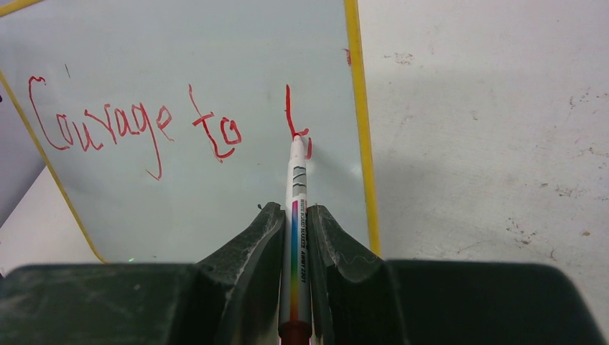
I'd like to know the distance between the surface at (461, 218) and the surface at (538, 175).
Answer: 74 millimeters
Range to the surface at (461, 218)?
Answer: 275 millimeters
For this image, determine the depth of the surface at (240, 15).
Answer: 178 millimeters
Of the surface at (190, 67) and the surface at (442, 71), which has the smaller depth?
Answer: the surface at (190, 67)
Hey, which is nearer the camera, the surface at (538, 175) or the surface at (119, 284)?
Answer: the surface at (119, 284)
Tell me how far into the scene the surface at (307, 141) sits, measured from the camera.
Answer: 195 millimeters
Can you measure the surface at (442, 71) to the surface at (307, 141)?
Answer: 240 millimeters
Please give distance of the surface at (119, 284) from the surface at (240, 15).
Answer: 179 millimeters
